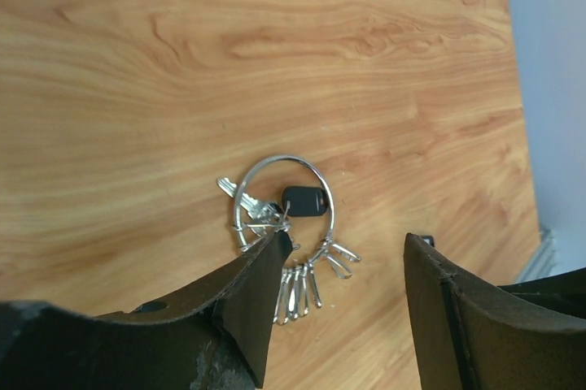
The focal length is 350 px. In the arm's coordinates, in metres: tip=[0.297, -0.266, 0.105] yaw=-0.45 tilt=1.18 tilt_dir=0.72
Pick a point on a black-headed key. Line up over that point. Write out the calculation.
Black-headed key: at (307, 198)
Where the gripper would land: (234, 239)
Error right in the image ≈ 0.052 m
Error up in the image ≈ 0.031 m
Image right, in the arm's axes = (cos(yaw), sin(yaw)) = (cos(-0.45), sin(-0.45)) = (0.900, -0.435)
Image up, in the arm's axes = (-sin(yaw), cos(yaw)) = (0.435, 0.900)
Move = error right × image right + error up × image up = 0.052 × (0.900, -0.435) + 0.031 × (0.435, 0.900) = (0.060, 0.005) m
Goal = tip + move = (0.297, -0.266) + (0.060, 0.005) = (0.357, -0.261) m
Distance to move = √(0.060² + 0.005²) = 0.060 m
Lined up to begin with (within 0.02 m)? 0.060 ≥ 0.02, so no
